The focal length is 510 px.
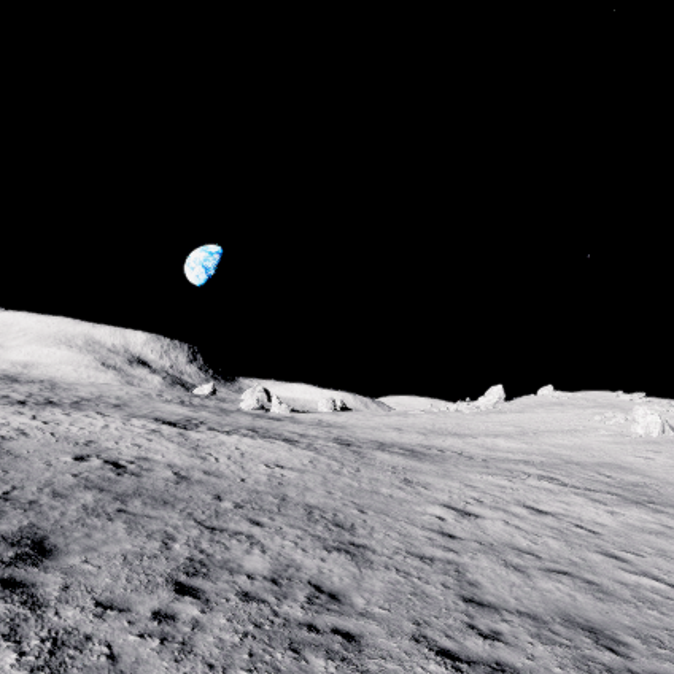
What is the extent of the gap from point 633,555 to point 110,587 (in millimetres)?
11432

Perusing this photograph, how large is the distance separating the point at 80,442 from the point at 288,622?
50.0 feet

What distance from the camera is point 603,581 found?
33.3ft

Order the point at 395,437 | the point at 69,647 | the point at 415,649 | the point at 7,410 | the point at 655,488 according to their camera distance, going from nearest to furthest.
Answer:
the point at 69,647
the point at 415,649
the point at 655,488
the point at 7,410
the point at 395,437

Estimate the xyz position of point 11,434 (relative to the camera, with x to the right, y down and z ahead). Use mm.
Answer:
(-10915, 3230, 19714)

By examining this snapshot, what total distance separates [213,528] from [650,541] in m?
11.6

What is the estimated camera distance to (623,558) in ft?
39.0

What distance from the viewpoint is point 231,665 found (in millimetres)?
5747

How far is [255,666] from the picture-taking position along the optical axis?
18.9 ft

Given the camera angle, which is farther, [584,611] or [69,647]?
[584,611]

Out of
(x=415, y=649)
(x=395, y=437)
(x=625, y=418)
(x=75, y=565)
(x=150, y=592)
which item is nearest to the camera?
(x=415, y=649)

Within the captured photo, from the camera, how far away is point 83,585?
737 centimetres

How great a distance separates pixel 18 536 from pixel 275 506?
5.73 m

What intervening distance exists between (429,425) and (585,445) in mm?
17021

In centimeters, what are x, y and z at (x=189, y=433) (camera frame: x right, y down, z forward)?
(-701, 466, 2727)

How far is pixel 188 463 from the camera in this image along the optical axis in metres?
18.2

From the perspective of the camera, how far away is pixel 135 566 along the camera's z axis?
830 centimetres

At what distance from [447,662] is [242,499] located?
27.1ft

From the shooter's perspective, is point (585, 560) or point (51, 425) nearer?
point (585, 560)

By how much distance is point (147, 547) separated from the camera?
9.26 metres

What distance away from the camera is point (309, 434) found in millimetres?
35905

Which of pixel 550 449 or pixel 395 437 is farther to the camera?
pixel 395 437

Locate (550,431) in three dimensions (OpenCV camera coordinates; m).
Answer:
(19.30, 8.45, 44.27)
